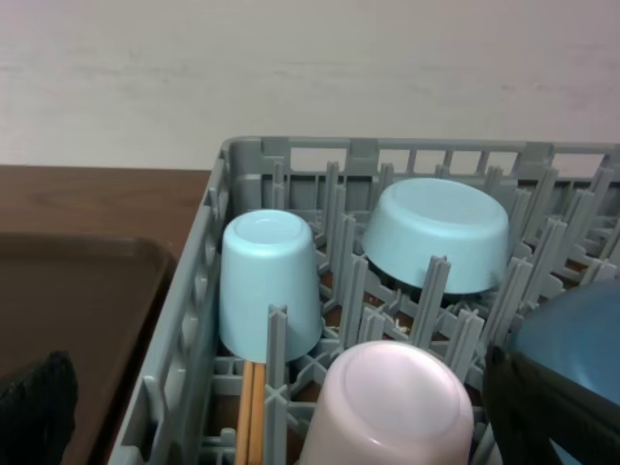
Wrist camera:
> What is the two-direction offset between the gripper axis and the wooden chopstick at (246, 395)?
1.6 cm to the left, then 13.1 cm down
> Along the approach axis, how far is the light blue cup at (269, 269) ahead of the jaws?
Around 14.6 cm
> how far forward along the approach axis is the wooden chopstick at (246, 395) relative to the finger tips
Around 12.3 cm
